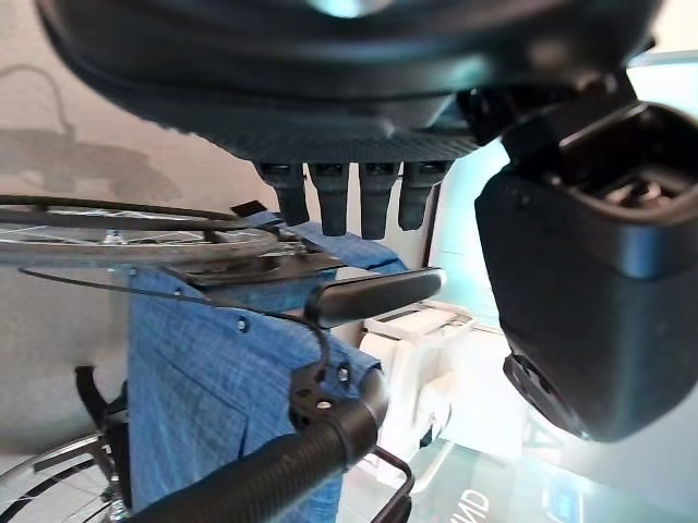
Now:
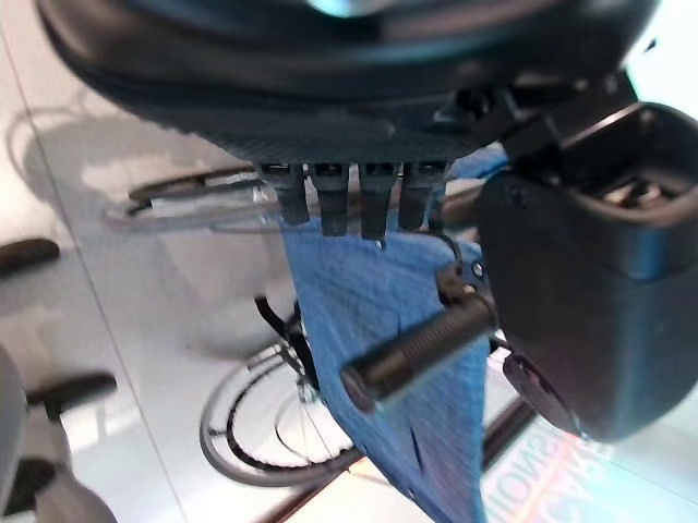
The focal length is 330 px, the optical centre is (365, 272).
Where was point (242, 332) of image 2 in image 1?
[42, 416]
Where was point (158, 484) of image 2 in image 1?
out of view
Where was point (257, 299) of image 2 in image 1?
[80, 368]
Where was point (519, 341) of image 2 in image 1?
on the gripper
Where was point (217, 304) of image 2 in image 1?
[13, 370]
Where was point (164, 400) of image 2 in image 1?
out of view
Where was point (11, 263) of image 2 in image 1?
out of view
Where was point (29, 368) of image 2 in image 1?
out of view
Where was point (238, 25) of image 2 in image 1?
on the gripper
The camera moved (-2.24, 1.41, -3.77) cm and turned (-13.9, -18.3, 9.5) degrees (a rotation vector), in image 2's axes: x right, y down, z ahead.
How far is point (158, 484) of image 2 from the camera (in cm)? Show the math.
Match in image 1: out of view, so can't triangulate
Depth by eye: about 81.8 cm
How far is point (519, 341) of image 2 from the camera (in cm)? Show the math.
Match in image 1: it moves with the camera, so can't triangulate
Depth by eye: about 8.5 cm
